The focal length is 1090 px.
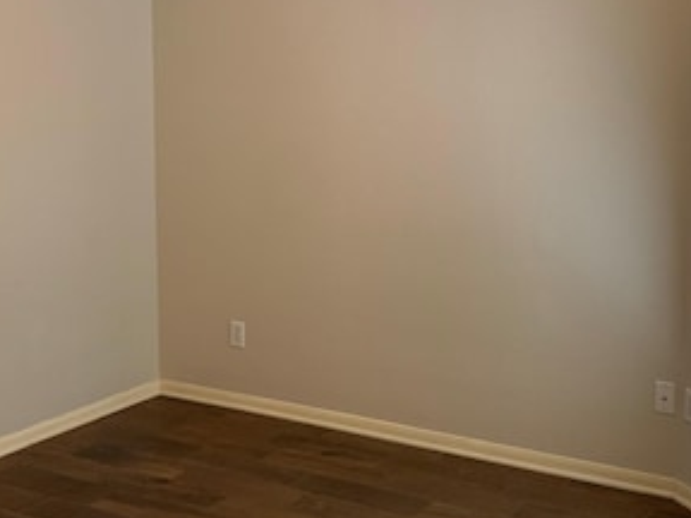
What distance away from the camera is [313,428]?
456 centimetres

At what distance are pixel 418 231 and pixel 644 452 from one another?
3.67ft

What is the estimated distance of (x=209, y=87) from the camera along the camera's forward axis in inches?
181

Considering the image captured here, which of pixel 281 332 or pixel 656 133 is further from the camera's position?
pixel 281 332

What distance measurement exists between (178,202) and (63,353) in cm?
84

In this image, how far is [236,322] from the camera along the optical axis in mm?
4729

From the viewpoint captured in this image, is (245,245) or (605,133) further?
(245,245)

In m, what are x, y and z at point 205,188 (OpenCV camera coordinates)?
(-0.61, -0.31, 4.70)

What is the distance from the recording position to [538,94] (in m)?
3.93

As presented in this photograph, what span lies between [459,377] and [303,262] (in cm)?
79

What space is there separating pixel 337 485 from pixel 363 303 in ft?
2.60

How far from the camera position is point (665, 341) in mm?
3854

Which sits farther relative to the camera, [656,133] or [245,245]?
[245,245]

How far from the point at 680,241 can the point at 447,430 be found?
1168 mm

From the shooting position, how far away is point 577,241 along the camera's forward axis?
13.0 ft

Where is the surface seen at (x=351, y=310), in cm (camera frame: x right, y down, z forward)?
(2, 21, 445)

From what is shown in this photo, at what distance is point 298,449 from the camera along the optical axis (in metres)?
4.30

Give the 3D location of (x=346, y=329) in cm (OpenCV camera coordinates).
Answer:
(0, 28, 448)

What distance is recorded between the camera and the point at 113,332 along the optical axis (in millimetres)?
4682

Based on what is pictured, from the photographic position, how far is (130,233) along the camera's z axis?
472cm

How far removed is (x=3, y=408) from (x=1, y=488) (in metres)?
0.41
